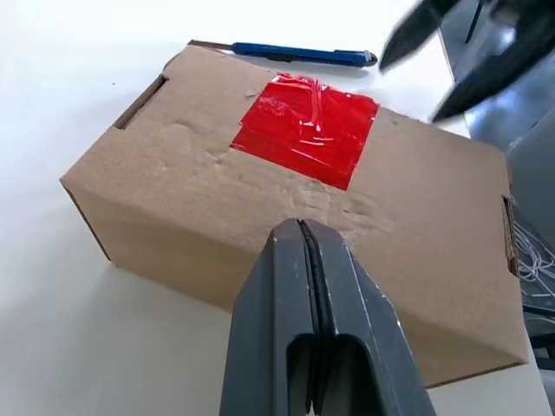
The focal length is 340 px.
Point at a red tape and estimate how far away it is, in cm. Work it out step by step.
Location: (305, 126)
Endpoints: (253, 104), (363, 147)
Apparent size = √((363 - 253)² + (147 - 104)²) = 118 px
True size ≈ 5.1 cm
Depth = focal length × true size / apparent size = 340 × 5.1 / 118 = 14.7 cm
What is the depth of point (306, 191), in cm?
12.7
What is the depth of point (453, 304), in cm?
10.8
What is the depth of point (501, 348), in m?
0.103
